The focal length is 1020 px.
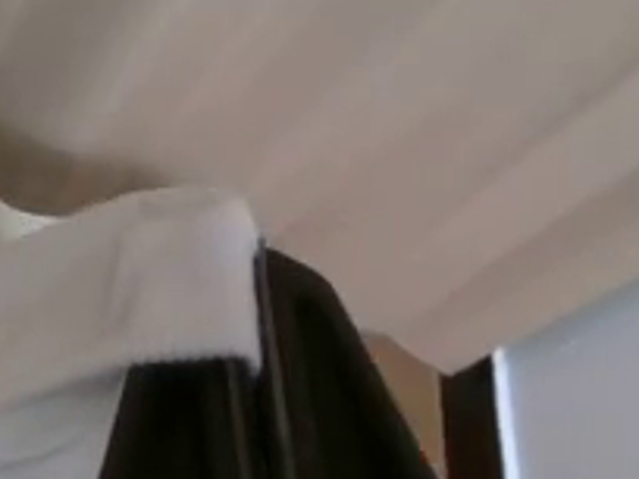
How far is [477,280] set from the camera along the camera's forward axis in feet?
3.825

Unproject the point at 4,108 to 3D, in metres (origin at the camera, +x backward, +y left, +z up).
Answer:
(-0.916, 0.289, 0.121)

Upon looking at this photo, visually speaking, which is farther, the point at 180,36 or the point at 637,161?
the point at 637,161

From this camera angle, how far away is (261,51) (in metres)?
0.849

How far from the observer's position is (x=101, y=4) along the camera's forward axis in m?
0.792

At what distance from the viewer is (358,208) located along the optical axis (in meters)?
1.049

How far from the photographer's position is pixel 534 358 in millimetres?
1229

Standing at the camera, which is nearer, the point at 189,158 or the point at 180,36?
the point at 180,36

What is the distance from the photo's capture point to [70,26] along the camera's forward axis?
2.693ft

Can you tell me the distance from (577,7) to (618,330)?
44.1 centimetres

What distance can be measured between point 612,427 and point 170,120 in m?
0.562

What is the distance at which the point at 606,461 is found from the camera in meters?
1.094

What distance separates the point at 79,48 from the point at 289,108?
193mm

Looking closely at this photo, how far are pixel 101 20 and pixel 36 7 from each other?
0.064 metres

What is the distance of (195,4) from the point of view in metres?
0.779

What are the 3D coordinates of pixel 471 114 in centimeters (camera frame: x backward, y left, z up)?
(-92.2, -12.7, 10.6)

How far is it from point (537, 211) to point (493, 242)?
69mm

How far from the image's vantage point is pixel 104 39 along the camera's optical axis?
814 millimetres

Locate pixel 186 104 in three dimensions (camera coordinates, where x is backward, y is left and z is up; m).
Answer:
(-0.903, 0.119, 0.118)

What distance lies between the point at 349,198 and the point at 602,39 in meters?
0.293
